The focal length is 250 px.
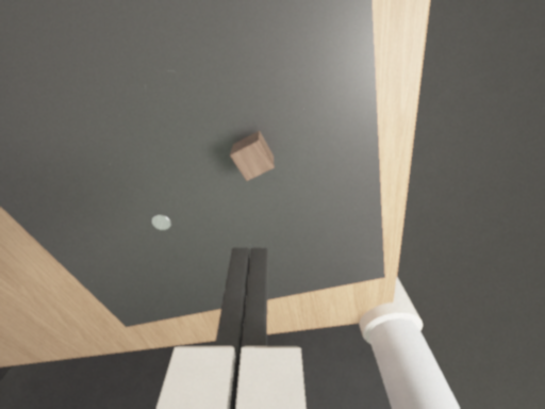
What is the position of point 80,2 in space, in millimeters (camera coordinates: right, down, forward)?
(-140, -147, 186)

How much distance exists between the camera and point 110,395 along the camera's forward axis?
63.6cm

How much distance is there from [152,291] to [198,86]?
28.7 centimetres

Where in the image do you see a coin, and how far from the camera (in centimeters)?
(161, 222), 29.3 centimeters

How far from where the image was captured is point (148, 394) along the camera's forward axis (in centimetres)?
62.2

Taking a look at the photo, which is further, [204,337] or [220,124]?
[204,337]

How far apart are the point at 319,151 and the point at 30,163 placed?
0.945 ft

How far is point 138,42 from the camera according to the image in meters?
0.200

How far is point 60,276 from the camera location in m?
0.342

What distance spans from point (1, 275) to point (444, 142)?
1545 millimetres

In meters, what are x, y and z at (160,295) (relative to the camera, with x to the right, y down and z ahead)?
(-0.162, 0.131, 0.367)

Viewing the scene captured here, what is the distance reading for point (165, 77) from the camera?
0.213 metres

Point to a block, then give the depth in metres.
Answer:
(252,156), 0.223 metres

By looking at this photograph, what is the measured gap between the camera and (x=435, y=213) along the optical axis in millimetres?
1467

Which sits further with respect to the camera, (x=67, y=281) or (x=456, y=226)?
(x=456, y=226)

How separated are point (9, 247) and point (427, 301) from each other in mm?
2293

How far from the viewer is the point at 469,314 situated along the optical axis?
6.615 feet

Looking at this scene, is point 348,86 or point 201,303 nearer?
point 348,86

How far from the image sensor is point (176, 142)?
244 mm
